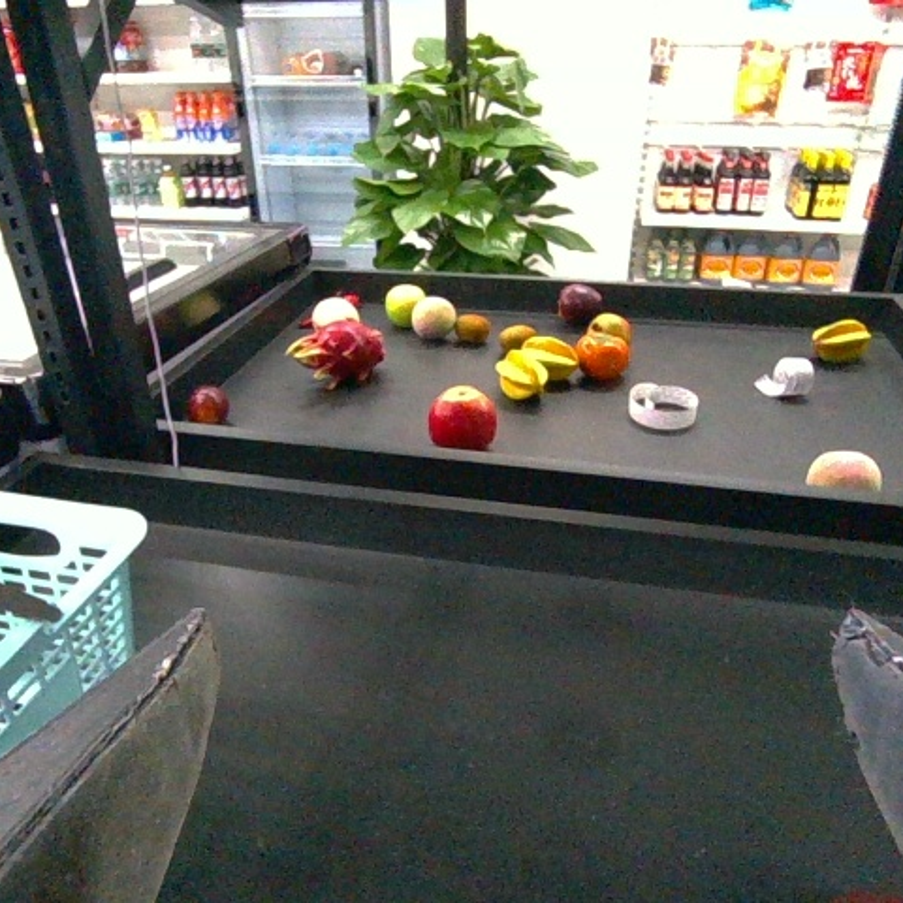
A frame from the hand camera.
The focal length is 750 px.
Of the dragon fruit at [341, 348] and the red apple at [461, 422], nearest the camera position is the red apple.
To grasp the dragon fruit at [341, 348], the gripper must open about eleven centimetres.
